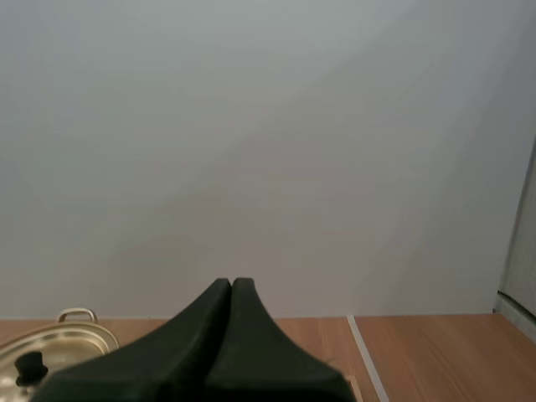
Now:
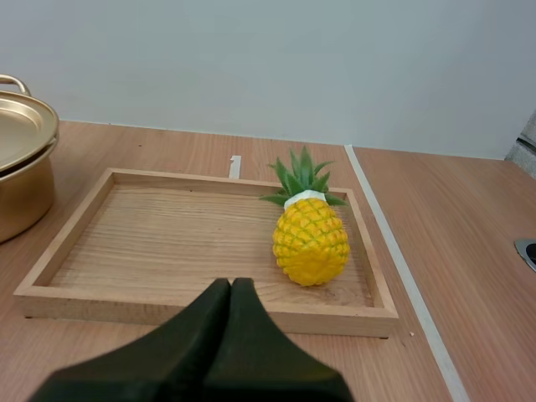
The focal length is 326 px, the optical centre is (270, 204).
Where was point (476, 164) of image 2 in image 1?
[467, 322]
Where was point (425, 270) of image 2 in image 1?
out of view
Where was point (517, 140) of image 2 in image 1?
[498, 293]
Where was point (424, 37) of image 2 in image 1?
[393, 232]
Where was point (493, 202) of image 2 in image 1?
[488, 368]
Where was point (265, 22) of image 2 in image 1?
[269, 236]
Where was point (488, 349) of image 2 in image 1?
out of view
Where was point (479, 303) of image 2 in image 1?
out of view
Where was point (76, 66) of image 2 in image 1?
[126, 278]
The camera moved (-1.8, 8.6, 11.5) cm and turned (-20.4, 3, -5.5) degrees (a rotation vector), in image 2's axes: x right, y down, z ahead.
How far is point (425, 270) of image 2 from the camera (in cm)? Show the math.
Same point in image 1: out of view, so can't triangulate
Depth by eye ≈ 30.0 cm
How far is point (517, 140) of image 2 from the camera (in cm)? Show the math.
Same point in image 1: (498, 293)
Lens distortion: small
With the camera's turn undone = (498, 293) rotated by (20.4, -3, 5.5) degrees = (461, 193)
Disparity in x = 461 - 517 = -56 px
Pixels from centre = 461 - 270 = 191 px
Depth = (focal length · move right - pixels from centre · move ahead) / disparity = (326 · (-1.8) - 191 · 11.5) / (-56) = (-586.8 - 2196.5) / (-56) = -2783.3 / (-56) = 49.7 cm
